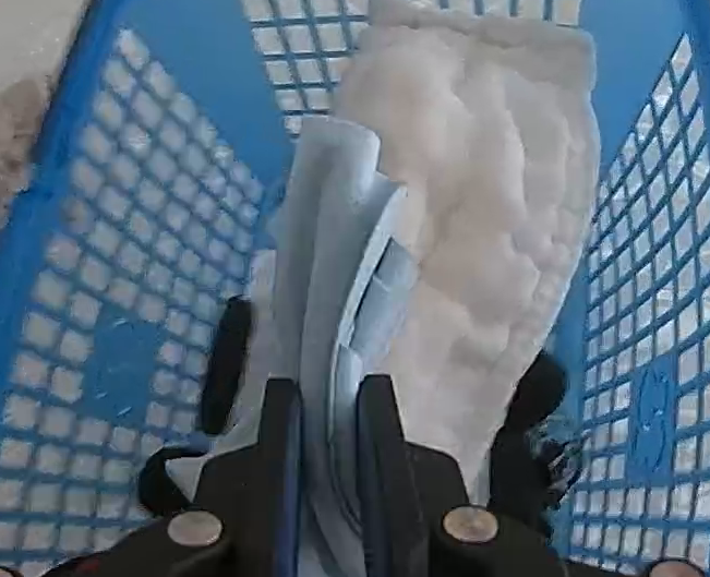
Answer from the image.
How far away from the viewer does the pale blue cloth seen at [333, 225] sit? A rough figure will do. Estimated at 13 centimeters.
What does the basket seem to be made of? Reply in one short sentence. It seems to be made of plastic.
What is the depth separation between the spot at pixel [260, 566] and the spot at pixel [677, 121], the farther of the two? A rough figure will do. Close to 9 centimeters.
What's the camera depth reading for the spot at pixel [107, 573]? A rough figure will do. Looks like 7 centimeters.
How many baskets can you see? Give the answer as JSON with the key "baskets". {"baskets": 1}
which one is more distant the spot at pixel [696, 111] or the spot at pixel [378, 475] The spot at pixel [696, 111] is further away.
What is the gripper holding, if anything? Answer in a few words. A folded pale blue cloth
